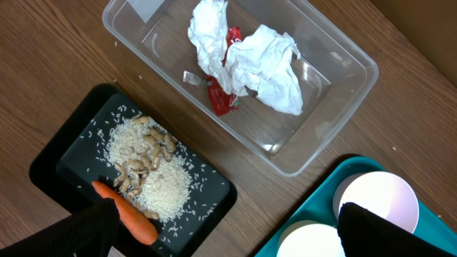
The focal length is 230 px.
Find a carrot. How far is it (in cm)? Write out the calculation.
Pixel: (140, 227)
Edges: (93, 181), (154, 241)
Size in the image = √((154 - 93)² + (241 - 181)²) = 86 px
Actual size ≈ 13.5 cm
Distance from the camera = focal length × actual size / size in the image = 230 × 13.5 / 86 = 36.1 cm
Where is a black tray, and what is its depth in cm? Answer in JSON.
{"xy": [61, 177], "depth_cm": 37.1}
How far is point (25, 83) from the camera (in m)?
0.374
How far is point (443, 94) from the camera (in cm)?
39.1
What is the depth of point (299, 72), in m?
0.382
